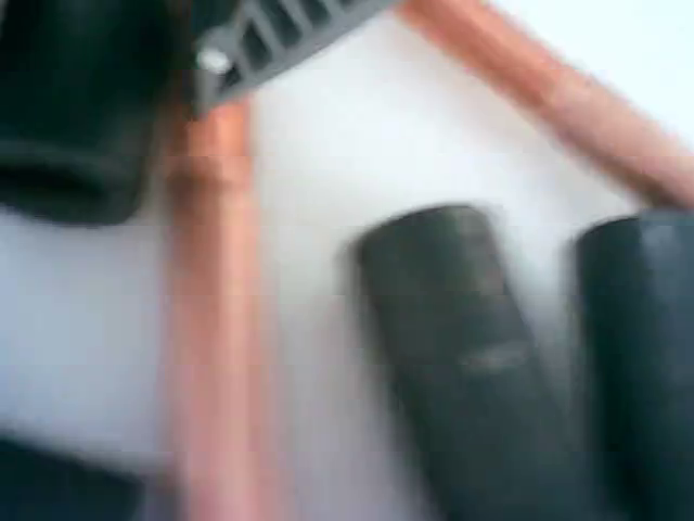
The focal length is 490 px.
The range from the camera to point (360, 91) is 125 millimeters.
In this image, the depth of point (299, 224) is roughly 136 millimeters.
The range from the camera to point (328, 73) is 125 millimeters.
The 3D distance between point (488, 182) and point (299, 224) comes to 52 millimeters.
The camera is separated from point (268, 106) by 127 millimeters.
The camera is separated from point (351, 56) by 123 millimeters.
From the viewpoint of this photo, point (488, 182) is 131 millimeters away.
